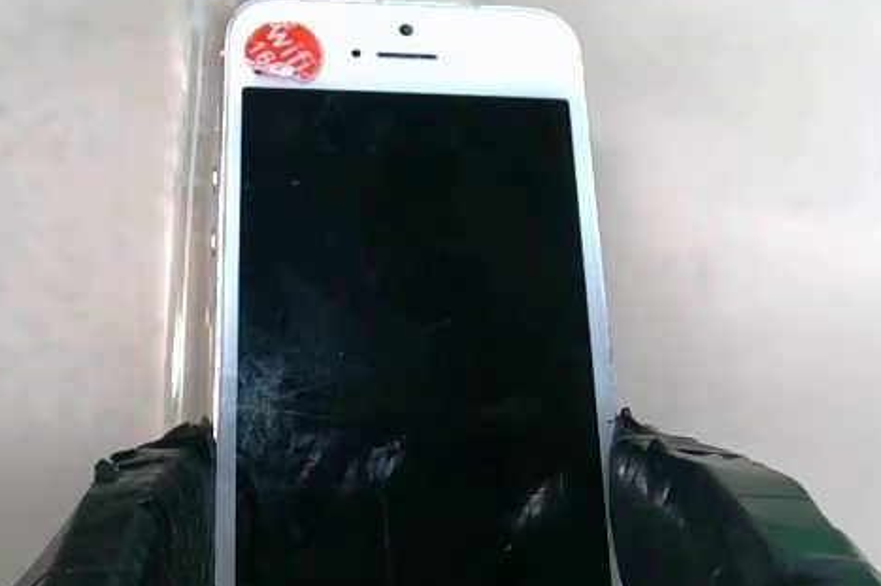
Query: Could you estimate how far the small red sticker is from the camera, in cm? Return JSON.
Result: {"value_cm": 10.9}
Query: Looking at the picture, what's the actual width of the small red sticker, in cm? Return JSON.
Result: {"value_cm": 1.1}
